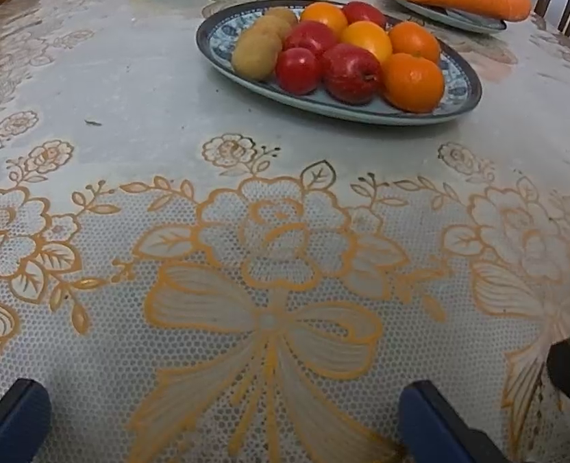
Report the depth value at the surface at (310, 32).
about 0.212 m
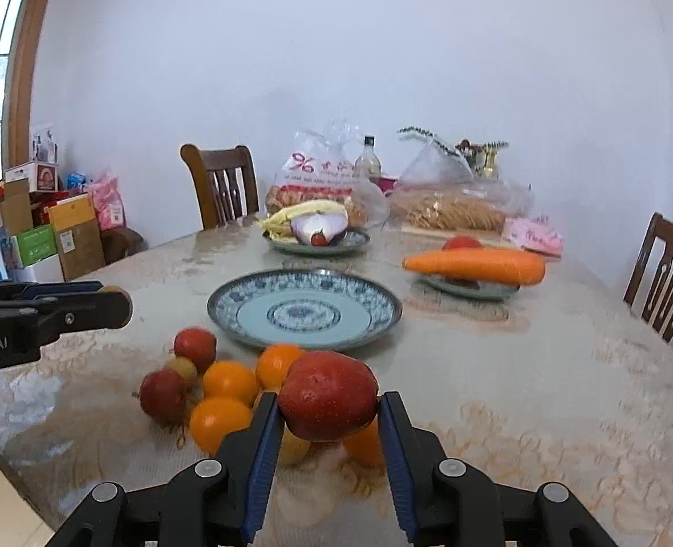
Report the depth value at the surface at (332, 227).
about 0.515 m
